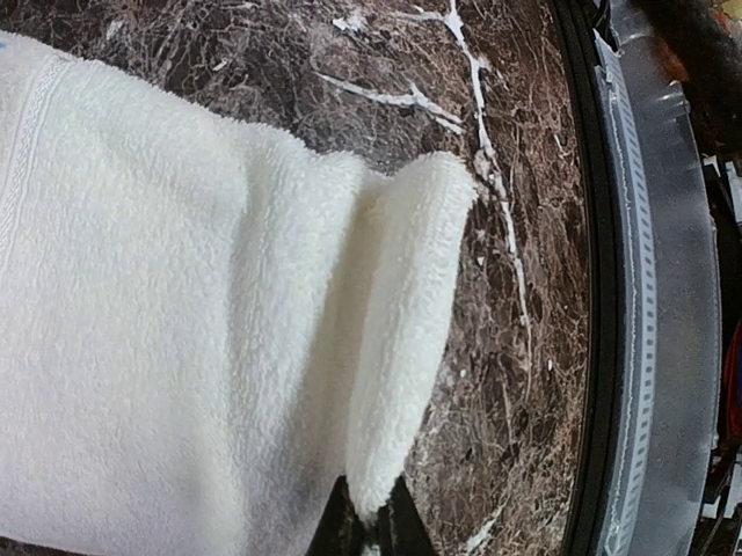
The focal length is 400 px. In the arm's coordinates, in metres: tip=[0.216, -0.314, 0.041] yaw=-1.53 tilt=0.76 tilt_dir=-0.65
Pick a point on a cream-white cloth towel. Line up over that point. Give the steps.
Cream-white cloth towel: at (227, 295)
Going straight down, the gripper lands at: (322, 461)
Offset right in the picture ≈ -0.031 m
Offset up in the picture ≈ 0.051 m
Picture right, in the arm's axes = (cos(yaw), sin(yaw)) = (cos(-1.53), sin(-1.53)) = (0.041, -0.999)
Picture up, in the arm's axes = (-sin(yaw), cos(yaw)) = (0.999, 0.041)
Move = offset right × picture right + offset up × picture up = -0.031 × (0.041, -0.999) + 0.051 × (0.999, 0.041) = (0.050, 0.033) m
New position = tip + move = (0.216, -0.314) + (0.050, 0.033) = (0.266, -0.281) m
Distance to move = √(0.050² + 0.033²) = 0.060 m
Lined up before moving (within 0.02 m)? 0.060 ≥ 0.02, so no
